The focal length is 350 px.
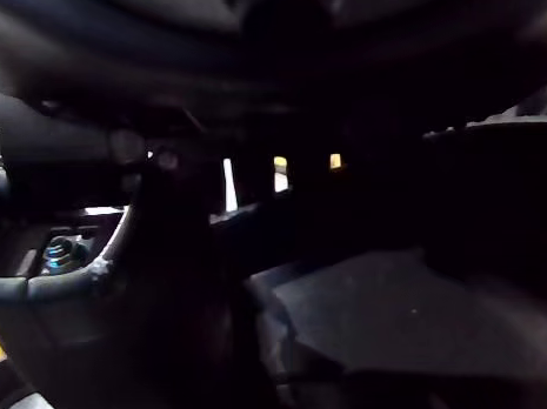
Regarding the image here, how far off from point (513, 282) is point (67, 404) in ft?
0.39

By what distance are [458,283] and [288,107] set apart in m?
0.08

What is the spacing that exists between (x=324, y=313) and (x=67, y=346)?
0.06m

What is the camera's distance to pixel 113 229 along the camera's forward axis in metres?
0.06

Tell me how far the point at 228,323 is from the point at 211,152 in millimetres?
41

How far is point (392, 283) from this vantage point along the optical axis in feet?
0.33

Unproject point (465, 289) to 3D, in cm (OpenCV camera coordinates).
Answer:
(5.7, 2.6, 11.0)

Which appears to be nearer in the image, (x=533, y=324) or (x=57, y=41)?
(x=57, y=41)

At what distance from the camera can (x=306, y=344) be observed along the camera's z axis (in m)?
0.10

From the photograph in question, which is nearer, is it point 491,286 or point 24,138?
point 24,138

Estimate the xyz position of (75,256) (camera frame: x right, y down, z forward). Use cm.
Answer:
(-3.4, 0.9, 5.9)

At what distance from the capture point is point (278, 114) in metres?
0.06

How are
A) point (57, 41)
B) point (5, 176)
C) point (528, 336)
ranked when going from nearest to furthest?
point (57, 41)
point (5, 176)
point (528, 336)

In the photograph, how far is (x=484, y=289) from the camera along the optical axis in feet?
0.36

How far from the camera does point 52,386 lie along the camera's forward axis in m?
0.06

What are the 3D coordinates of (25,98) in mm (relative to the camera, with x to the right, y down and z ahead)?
(-42, -18, 59)

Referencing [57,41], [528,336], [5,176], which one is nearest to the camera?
[57,41]

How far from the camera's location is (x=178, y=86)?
0.06 m

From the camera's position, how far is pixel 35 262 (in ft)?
0.19

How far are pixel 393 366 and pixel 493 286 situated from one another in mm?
38

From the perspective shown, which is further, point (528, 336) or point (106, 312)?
point (528, 336)

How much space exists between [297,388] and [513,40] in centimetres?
9.1

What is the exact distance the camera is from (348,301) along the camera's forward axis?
0.10m
